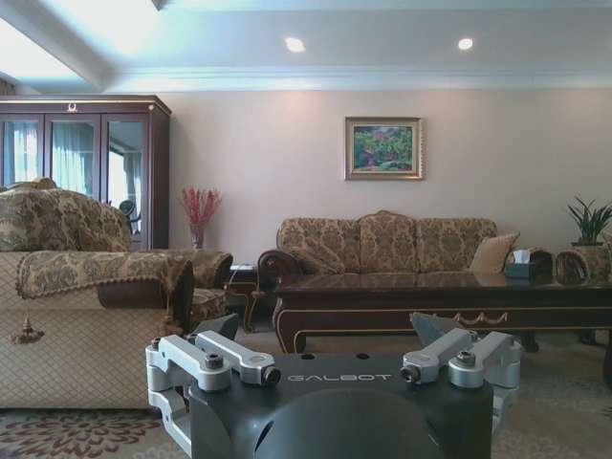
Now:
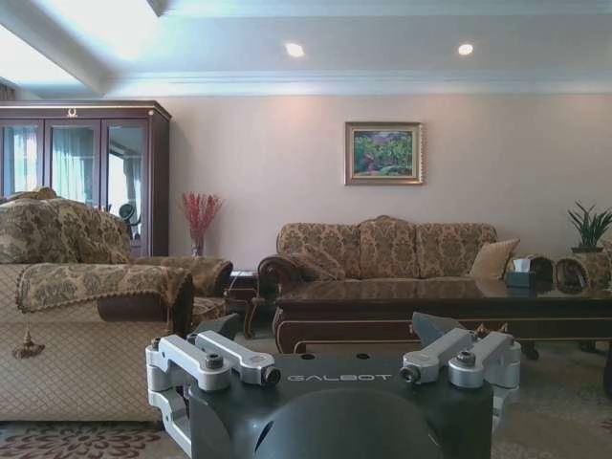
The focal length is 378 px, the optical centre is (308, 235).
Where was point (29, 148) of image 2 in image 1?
[29, 143]
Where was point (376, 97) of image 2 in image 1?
[376, 92]
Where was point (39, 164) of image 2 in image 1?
[39, 159]
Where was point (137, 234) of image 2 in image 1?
[137, 231]
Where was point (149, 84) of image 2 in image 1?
[149, 79]
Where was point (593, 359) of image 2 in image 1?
[593, 351]
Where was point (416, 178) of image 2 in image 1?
[416, 173]
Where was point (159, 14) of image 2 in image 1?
[159, 8]
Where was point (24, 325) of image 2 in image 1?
[24, 312]
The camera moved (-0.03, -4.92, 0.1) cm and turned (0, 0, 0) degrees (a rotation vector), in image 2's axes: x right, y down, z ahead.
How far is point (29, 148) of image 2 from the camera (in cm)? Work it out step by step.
Same point in image 1: (29, 143)
Lens distortion: small
Corrected for the turn = (29, 143) rotated by (0, 0, 0) degrees = (29, 143)
Parallax in y = 143 - 148 = -5 px, too small to triangulate
Depth by eye ≈ 338.1 cm
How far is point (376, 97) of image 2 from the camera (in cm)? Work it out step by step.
Same point in image 1: (376, 92)
Lens distortion: small
Corrected for the turn = (376, 92) rotated by (0, 0, 0) degrees = (376, 92)
Parallax in y = 92 - 97 = -5 px, too small to triangulate
Depth by eye ≈ 377.4 cm
